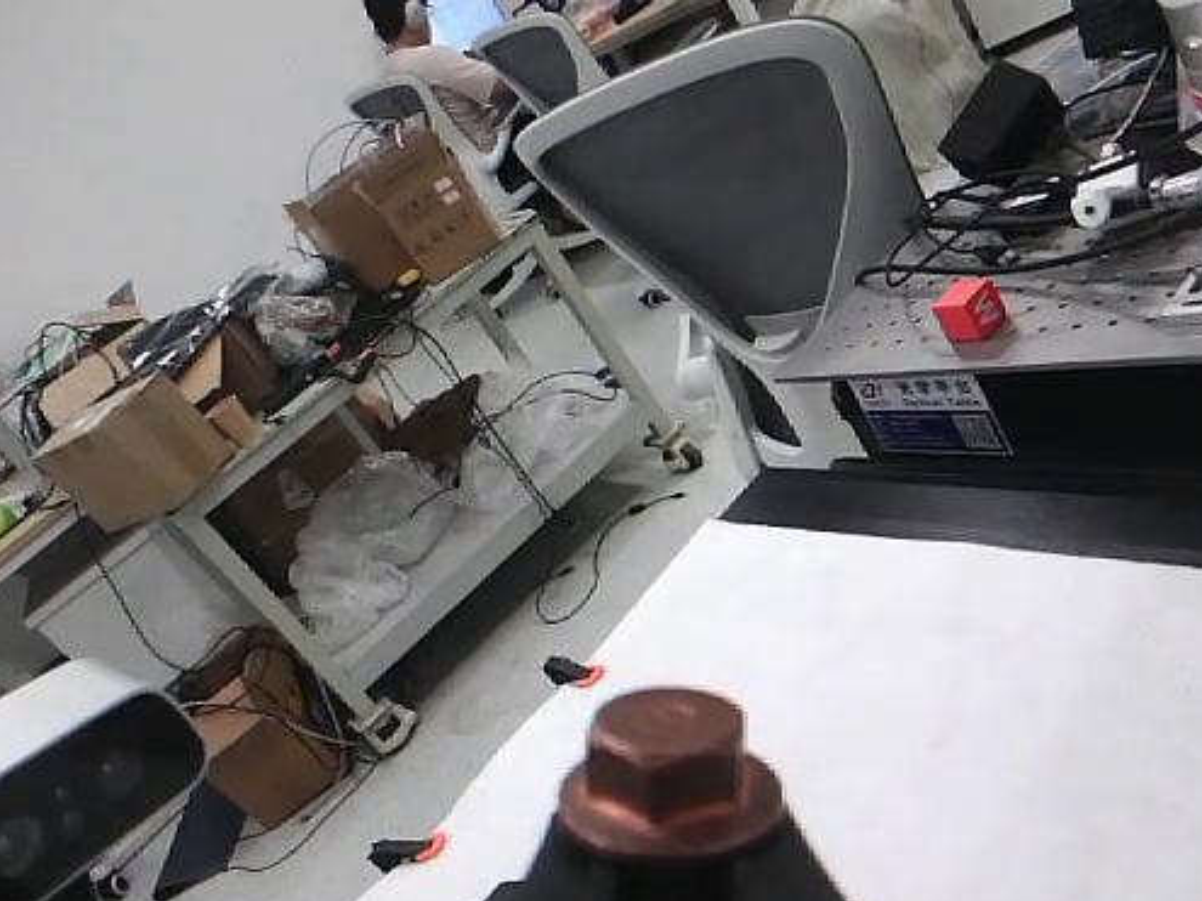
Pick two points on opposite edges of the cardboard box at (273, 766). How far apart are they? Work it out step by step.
Actual span ≈ 28.6 cm
Endpoints: (233, 683), (296, 812)
Apparent span = √((296 - 233)² + (812 - 683)²) = 144 px
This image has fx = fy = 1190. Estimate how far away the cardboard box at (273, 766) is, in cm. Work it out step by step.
Distance from the camera = focal length × actual span / apparent span = 1190 × 28.6 / 144 = 236.3 cm
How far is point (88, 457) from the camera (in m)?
2.226
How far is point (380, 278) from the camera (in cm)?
254.2
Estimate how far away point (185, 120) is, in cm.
370.1
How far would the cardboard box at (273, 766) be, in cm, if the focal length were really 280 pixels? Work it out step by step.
Distance from the camera = focal length × actual span / apparent span = 280 × 28.6 / 144 = 55.6 cm
